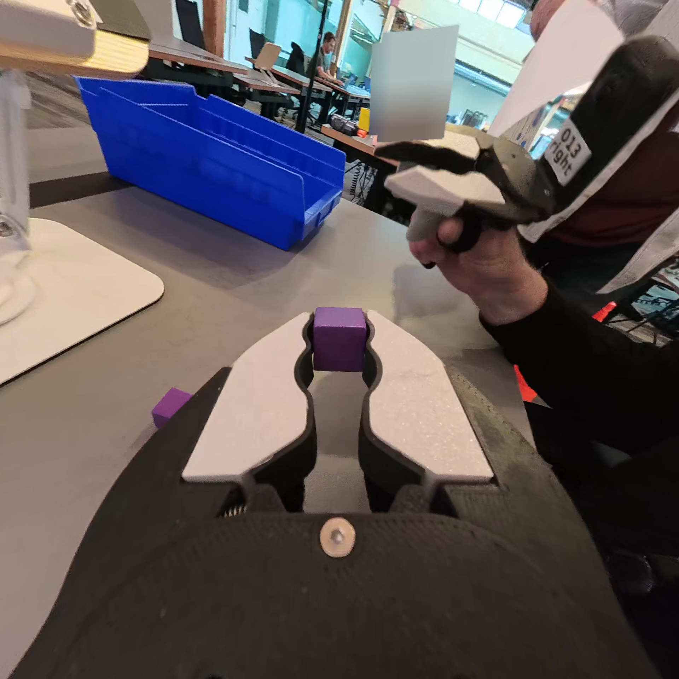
For the purple cube at (340, 341) versus the white base plate at (73, 279), the deeper object is the white base plate.
The real-world distance between the purple cube at (340, 341) and the white base plate at (73, 279) is approximately 27.2 centimeters.
Measured point to point, pixel (40, 120) and pixel (468, 453) are 364.6 centimeters apart.
Measured from the camera, the farther of pixel (468, 453) and pixel (667, 613) is pixel (667, 613).
From where the picture was taken, pixel (393, 250) is about 51.7 centimeters away.
